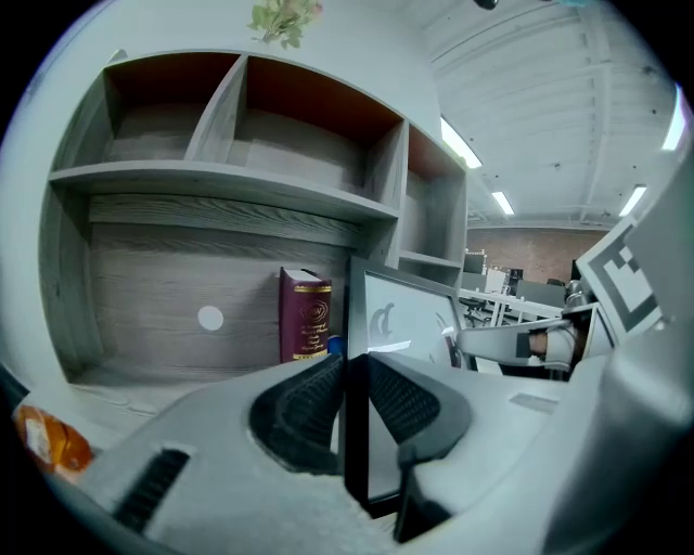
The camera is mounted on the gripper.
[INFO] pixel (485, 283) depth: 1903 millimetres
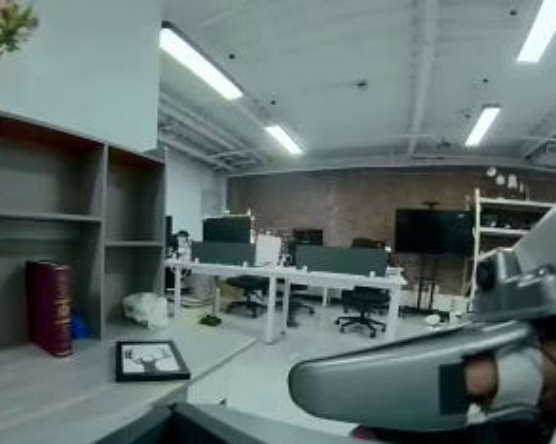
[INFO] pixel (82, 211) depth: 671 millimetres
